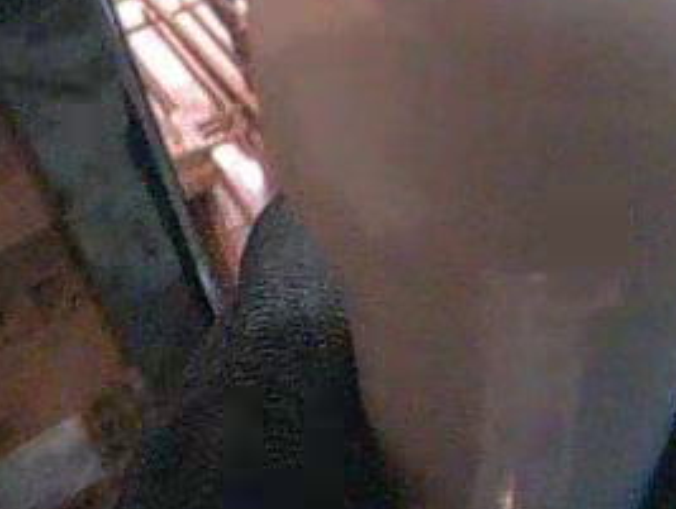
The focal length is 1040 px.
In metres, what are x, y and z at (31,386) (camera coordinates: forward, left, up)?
(0.886, 0.251, -0.107)

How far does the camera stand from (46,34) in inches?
21.10

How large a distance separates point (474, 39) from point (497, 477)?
26mm

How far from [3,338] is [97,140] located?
1.019ft

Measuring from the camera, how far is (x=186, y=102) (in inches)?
29.29

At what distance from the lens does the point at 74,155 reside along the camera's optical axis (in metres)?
0.589

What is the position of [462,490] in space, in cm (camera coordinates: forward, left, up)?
(6.5, -0.8, -1.4)

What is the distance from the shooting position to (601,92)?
0.053m

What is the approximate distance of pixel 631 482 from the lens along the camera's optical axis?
65 mm

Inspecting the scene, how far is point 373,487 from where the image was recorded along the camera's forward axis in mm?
68

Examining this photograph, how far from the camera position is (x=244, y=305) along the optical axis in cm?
7.3

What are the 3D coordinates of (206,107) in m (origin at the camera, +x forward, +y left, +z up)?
(0.740, 0.093, 0.104)

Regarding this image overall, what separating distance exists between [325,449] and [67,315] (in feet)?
2.716

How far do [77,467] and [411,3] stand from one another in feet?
3.151

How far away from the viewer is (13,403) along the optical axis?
88.6 centimetres

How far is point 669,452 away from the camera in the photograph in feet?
0.220
